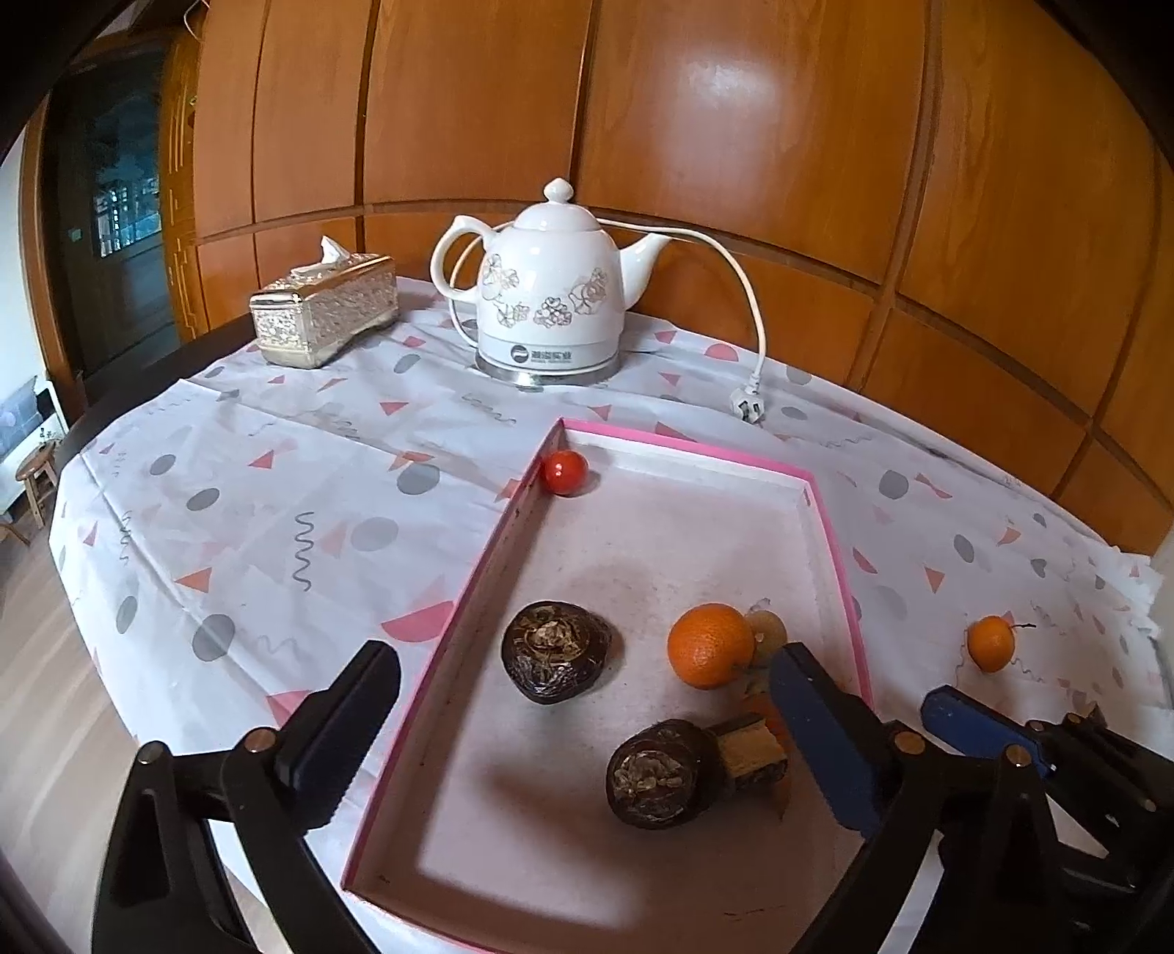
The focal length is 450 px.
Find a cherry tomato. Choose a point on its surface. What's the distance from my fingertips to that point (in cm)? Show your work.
Where the fingertips would meet: at (582, 629), depth ≈ 13.1 cm
Cherry tomato: at (564, 472), depth ≈ 27.9 cm
Forward = object depth − fingertip depth = 27.9 − 13.1 = 14.8 cm
Right of the fingertips ≈ -1.1 cm
Down from the fingertips ≈ -5.9 cm
Straight-line distance = √(forward² + right² + down²) = √(14.8² + (-1.1)² + (-5.9)²) = 16.0 cm
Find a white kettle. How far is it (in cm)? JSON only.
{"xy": [552, 293], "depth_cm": 36.0}
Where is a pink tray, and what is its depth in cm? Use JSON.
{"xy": [491, 839], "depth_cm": 13.6}
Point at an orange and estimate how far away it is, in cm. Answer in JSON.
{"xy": [711, 641], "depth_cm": 17.7}
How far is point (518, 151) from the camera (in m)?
0.43
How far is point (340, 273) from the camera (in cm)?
41.6
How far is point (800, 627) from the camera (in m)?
0.23
